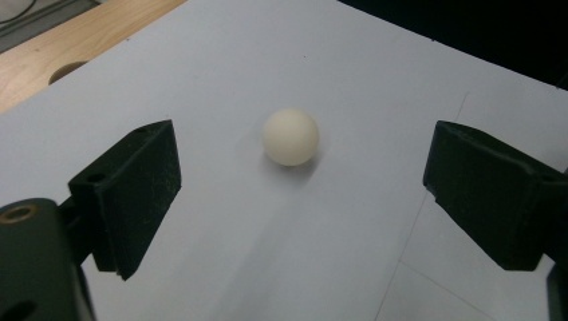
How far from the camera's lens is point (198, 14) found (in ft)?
1.016

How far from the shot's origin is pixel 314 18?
0.325 m

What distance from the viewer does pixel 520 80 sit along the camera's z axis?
0.295 m

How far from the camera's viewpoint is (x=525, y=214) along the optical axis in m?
0.065

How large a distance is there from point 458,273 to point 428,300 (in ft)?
0.096

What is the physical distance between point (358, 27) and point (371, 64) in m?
0.063

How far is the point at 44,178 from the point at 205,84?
0.443ft

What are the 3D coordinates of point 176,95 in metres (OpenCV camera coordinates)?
(-0.090, -0.055, 0.244)

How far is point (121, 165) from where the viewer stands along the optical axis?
7.0 centimetres

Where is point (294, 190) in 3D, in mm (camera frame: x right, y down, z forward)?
(7, 21, 205)

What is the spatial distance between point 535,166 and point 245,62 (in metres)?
0.247

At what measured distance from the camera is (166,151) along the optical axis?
0.088 metres

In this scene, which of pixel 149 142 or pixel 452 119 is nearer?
pixel 149 142

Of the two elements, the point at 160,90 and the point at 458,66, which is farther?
the point at 458,66

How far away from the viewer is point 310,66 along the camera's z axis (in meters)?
0.279

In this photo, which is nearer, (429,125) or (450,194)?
(450,194)

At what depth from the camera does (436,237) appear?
0.194 m

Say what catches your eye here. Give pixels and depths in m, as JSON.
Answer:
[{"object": "ball", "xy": [290, 137], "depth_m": 0.186}]
